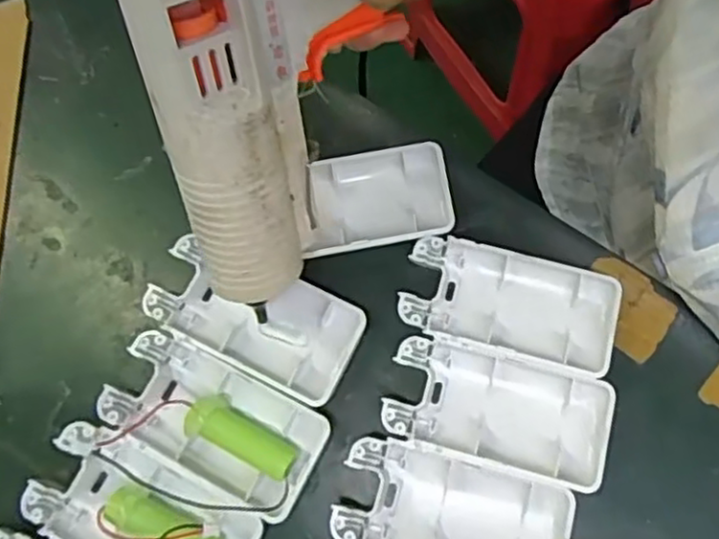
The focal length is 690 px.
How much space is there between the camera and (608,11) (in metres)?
0.64

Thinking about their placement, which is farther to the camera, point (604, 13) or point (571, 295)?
point (604, 13)

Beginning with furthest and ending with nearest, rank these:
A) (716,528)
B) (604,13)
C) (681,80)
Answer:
1. (604,13)
2. (716,528)
3. (681,80)

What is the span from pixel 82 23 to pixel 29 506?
0.23 m

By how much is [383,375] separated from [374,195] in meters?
0.08

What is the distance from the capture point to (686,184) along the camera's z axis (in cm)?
24.4

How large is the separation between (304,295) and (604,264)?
0.14m

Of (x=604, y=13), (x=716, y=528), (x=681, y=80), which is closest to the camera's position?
(x=681, y=80)

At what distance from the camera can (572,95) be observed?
0.44 meters

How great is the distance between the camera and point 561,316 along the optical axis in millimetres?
312

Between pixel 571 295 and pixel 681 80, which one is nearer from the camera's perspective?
pixel 681 80

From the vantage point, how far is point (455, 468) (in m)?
0.30

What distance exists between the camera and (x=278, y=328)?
33.0cm

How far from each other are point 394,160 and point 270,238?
8.4 cm

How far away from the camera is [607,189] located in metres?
0.40

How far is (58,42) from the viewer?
371mm

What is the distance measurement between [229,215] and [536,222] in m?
0.15

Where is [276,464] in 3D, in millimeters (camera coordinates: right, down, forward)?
(-33, 80, 312)

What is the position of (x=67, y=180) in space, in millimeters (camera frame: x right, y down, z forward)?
(-141, -46, 355)

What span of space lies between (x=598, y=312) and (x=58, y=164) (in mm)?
270

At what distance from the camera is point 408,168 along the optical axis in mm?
329

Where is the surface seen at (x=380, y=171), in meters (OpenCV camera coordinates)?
(0.011, -0.048, 0.329)
